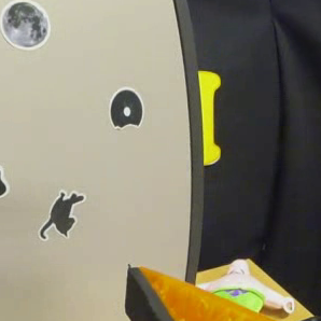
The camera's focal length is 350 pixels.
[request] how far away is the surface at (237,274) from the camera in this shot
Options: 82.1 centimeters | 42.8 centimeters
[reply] 82.1 centimeters
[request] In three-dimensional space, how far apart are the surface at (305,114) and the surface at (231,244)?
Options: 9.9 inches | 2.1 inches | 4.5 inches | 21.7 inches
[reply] 21.7 inches
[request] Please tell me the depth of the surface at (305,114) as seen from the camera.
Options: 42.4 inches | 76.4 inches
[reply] 42.4 inches
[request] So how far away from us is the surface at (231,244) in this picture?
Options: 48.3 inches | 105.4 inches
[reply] 48.3 inches
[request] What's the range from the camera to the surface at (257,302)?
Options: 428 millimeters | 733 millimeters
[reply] 733 millimeters
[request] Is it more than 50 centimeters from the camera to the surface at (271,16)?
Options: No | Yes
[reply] Yes
